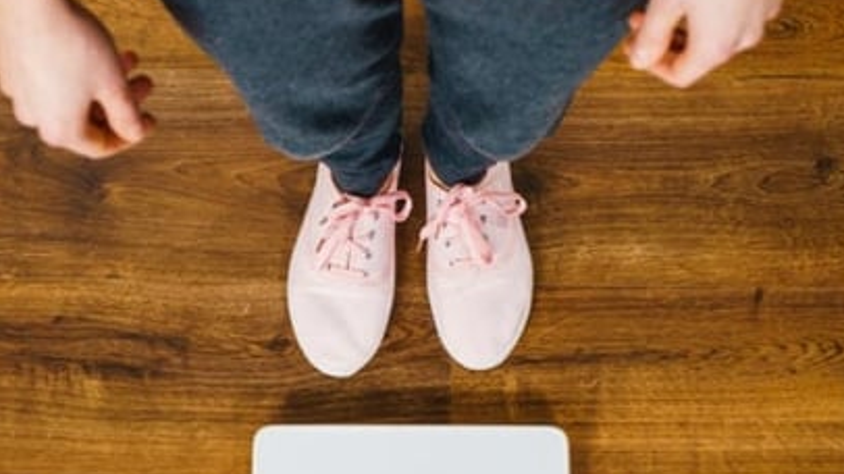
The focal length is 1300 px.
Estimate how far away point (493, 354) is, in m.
1.136
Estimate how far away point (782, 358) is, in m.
1.156
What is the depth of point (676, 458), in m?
1.138
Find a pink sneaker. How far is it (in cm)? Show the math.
Position in the image: (344, 273)
Edges: (329, 375), (398, 167)
Span in pixels = sqrt((398 - 329)^2 + (375 - 167)^2) = 219 px
Physical span ≈ 19.0 cm
Depth = focal length * physical span / span in pixels = 1300 * 19.0 / 219 = 112.8 cm
